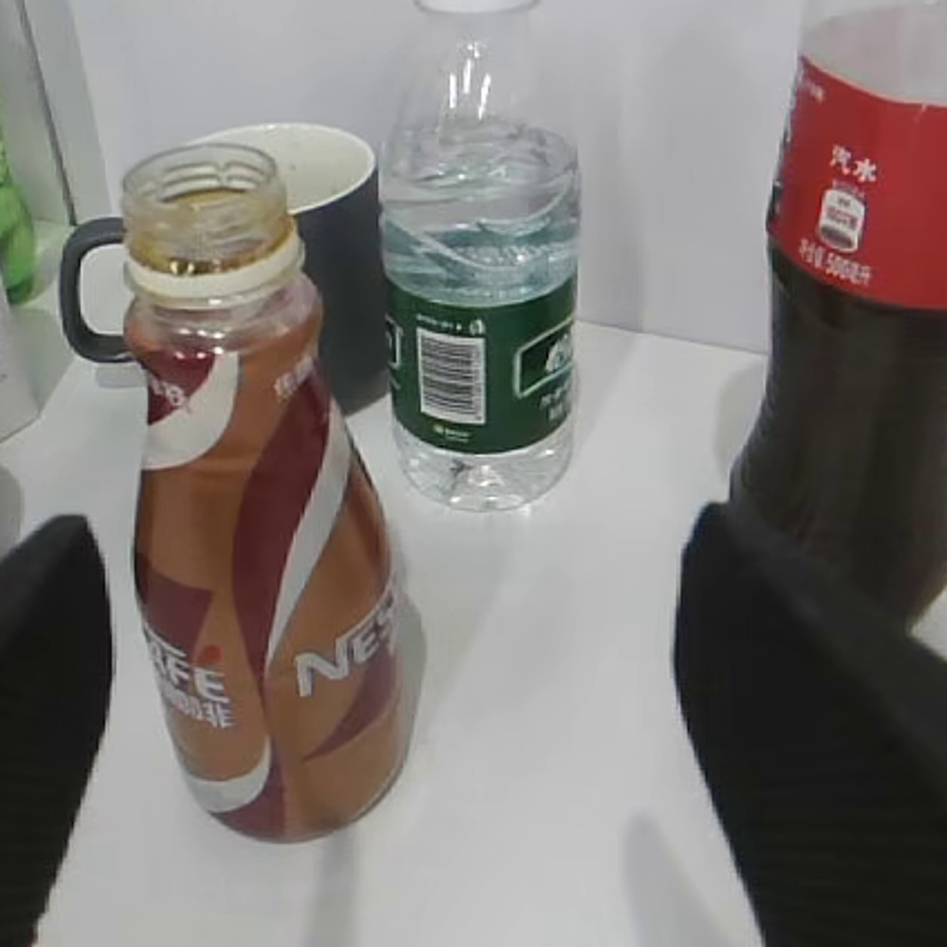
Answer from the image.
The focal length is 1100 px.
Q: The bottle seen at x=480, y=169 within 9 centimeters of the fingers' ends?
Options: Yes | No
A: No
